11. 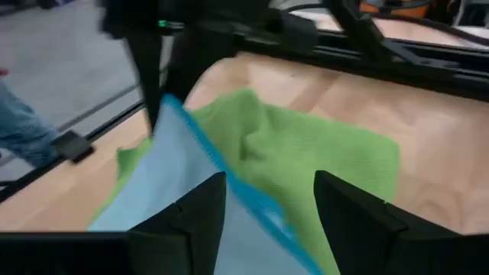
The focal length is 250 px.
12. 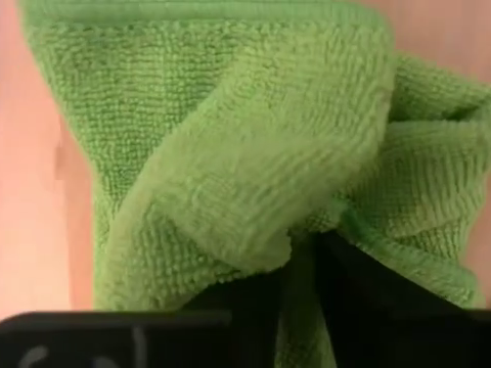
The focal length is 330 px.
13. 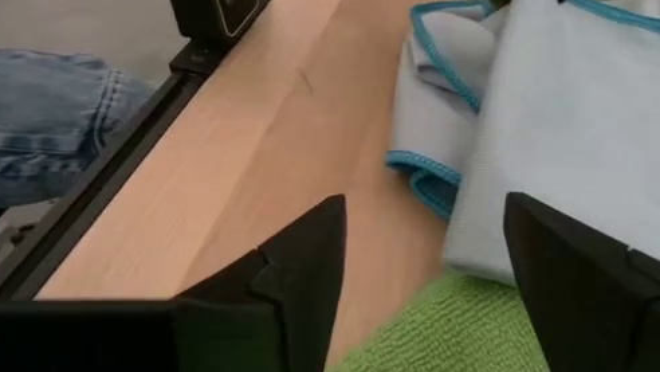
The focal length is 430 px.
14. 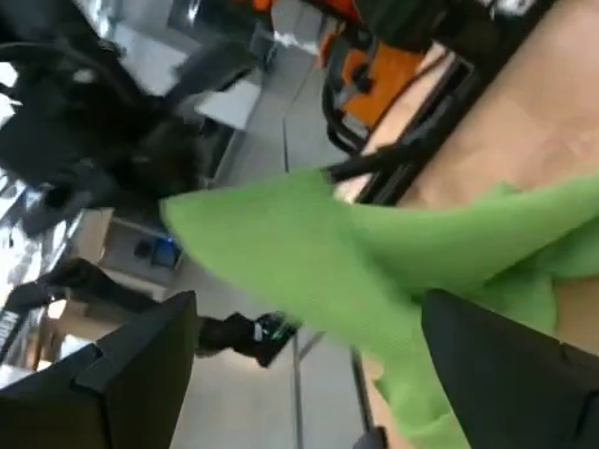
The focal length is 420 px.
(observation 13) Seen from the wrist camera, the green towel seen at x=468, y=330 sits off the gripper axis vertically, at 4.7 centimeters down.
